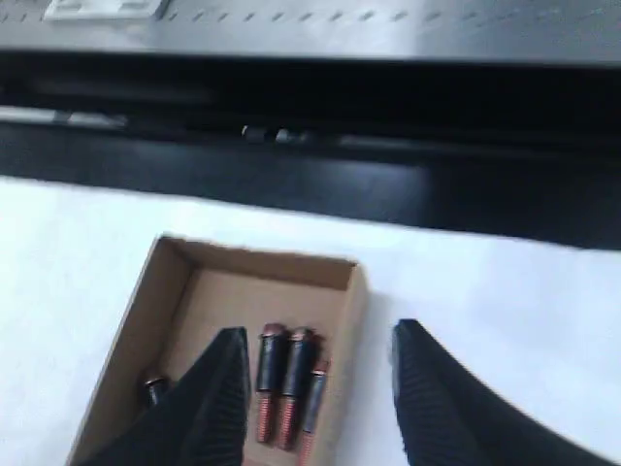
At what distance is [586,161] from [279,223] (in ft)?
0.657

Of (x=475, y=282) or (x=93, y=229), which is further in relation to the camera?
(x=93, y=229)

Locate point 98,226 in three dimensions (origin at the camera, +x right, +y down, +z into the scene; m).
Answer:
(-0.159, 0.011, 0.352)

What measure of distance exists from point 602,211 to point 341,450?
0.687 feet

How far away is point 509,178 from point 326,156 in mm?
126

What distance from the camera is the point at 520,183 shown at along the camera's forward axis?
311mm

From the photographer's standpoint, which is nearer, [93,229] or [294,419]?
[294,419]

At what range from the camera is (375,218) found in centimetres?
32.2

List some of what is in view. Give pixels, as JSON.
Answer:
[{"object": "cardboard box", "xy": [262, 267]}]

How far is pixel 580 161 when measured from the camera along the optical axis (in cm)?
30.5

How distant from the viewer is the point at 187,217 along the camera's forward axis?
338 mm

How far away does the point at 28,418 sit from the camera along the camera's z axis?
0.310 metres

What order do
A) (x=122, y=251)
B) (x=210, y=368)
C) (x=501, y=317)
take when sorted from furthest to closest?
(x=122, y=251) → (x=501, y=317) → (x=210, y=368)

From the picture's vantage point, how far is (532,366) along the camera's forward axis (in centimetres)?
26.2

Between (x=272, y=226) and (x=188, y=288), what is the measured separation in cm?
7.0

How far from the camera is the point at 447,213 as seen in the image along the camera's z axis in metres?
0.313

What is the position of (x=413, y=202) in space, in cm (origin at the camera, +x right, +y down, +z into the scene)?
(6.6, -0.7, 32.1)

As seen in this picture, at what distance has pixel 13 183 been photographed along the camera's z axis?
39.1cm
